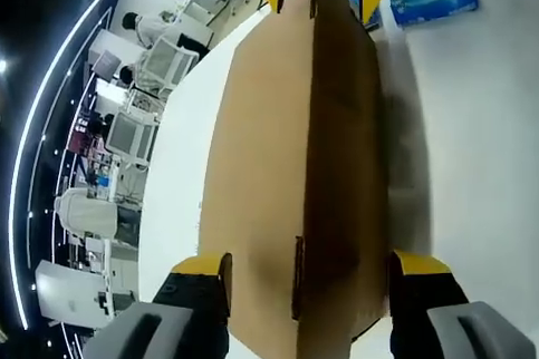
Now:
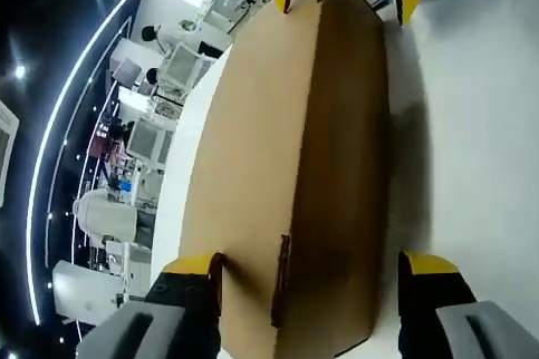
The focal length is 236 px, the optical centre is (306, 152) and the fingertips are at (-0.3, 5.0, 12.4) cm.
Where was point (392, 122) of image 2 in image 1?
[388, 131]
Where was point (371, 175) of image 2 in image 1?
[372, 180]
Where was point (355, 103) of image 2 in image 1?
[354, 113]
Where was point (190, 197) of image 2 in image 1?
[205, 201]
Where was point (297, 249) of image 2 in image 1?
[310, 248]
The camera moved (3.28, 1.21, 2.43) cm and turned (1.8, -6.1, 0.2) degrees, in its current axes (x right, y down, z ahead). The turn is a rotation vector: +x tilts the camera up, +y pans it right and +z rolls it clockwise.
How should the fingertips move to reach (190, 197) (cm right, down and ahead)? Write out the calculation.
Same point in image 1: (205, 201)
Lens distortion: too large to triangulate
Depth ≈ 17.4 cm
Right of the camera ≈ -9.5 cm
Down from the camera ≈ 3.7 cm
Offset = (right, down, depth) - fingertips = (-9.5, 3.7, 17.4) - (-0.3, 5.0, 12.4) = (-9.2, -1.3, 5.0) cm
Would closing now pinch that exact spot? no
